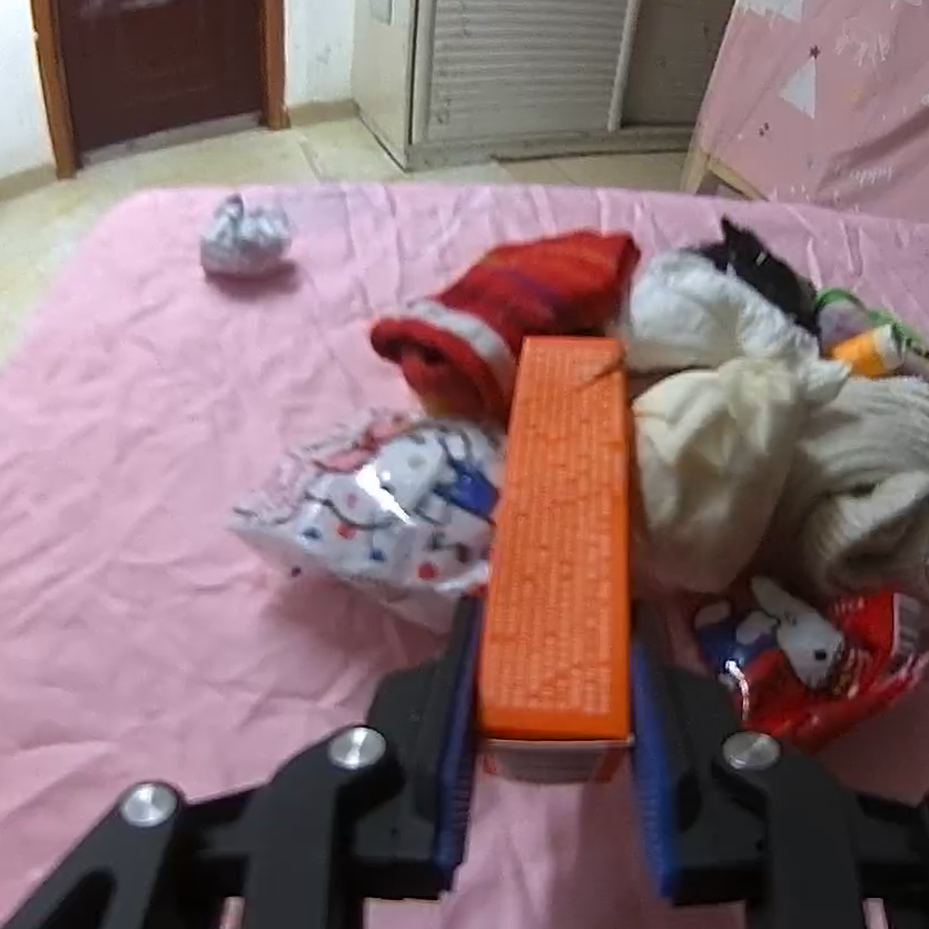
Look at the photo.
Q: Which side of the frame, right or left, holds the red-and-white snack wrapper at column 809, row 659?
A: right
Q: Which way, left or right in the camera view, would the crinkled white printed wrapper at column 374, row 514 need to slide to close the horizontal gap with the red-and-white snack wrapper at column 809, row 659?
A: right
